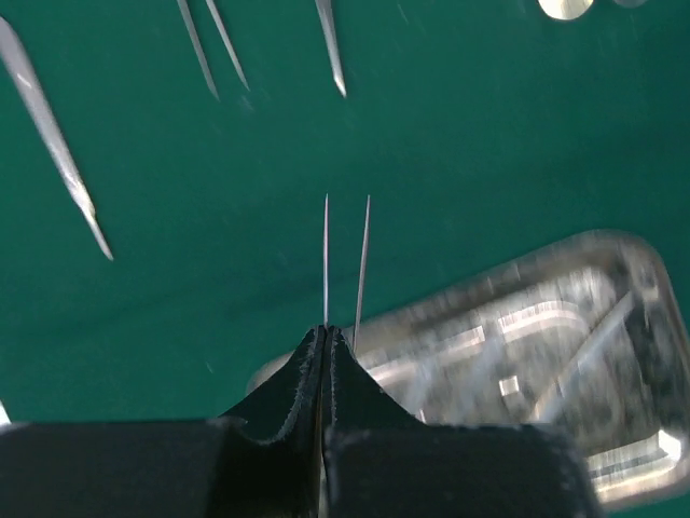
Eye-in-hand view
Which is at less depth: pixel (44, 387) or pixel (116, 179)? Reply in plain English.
The nearer one is pixel (116, 179).

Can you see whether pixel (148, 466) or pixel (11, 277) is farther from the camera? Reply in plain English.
Looks like pixel (11, 277).

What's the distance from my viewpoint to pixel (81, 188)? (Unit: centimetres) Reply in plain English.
Roughly 24.2 cm.

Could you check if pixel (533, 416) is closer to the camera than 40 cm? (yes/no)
Yes.

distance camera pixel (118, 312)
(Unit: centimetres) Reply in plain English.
The depth is 26.3 cm.

